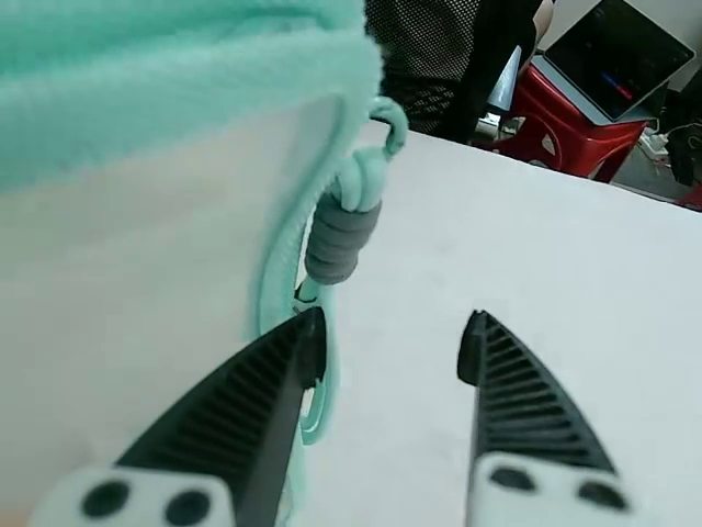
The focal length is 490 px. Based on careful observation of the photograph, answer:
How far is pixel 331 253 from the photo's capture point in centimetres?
14.9

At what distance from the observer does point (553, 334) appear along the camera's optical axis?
0.327 metres

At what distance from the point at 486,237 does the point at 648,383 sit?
0.468ft

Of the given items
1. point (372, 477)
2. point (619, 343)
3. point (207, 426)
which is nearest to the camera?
point (207, 426)

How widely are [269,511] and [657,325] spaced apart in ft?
1.139

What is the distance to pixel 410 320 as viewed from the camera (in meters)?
0.307

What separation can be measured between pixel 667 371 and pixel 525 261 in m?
0.116

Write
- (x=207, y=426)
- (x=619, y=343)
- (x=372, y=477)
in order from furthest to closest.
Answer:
(x=619, y=343)
(x=372, y=477)
(x=207, y=426)

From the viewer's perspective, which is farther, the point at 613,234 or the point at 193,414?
the point at 613,234

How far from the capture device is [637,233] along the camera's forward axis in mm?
414

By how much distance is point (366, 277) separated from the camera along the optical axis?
1.051ft

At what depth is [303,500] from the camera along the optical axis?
0.754 ft

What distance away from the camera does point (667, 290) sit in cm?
38.0

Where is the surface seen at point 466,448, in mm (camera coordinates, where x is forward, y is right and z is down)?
(265, 55, 98)

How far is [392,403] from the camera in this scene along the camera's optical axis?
27.0 cm

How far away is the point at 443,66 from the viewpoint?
0.594m

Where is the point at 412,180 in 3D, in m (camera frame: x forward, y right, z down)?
(0.392, 0.040, -0.066)

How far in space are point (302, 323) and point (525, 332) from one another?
9.31 inches

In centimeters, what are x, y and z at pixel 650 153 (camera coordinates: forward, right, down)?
(190.4, 110.4, -42.5)

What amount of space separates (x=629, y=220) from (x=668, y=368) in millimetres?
141

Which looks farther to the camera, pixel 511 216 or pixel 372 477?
pixel 511 216

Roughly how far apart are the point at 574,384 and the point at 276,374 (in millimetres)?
258

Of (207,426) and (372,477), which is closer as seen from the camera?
(207,426)
